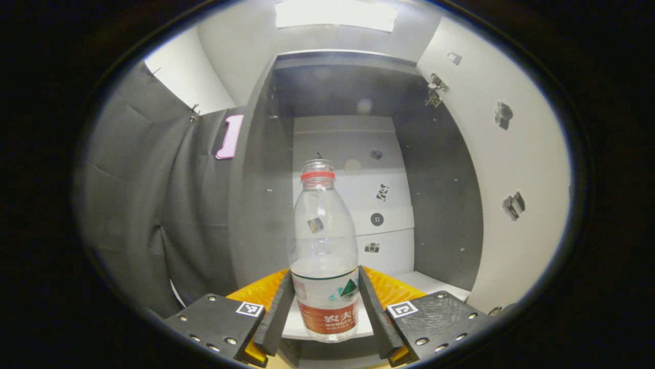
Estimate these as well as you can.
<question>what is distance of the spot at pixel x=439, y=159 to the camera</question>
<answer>About 29.5 cm.</answer>
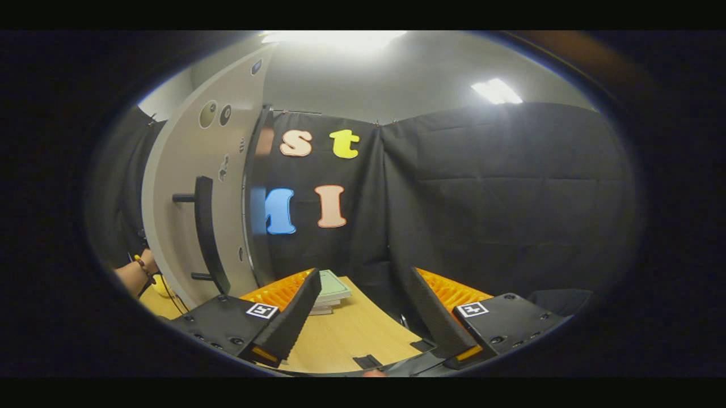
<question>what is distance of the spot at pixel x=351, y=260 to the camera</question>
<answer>About 106.8 cm.</answer>
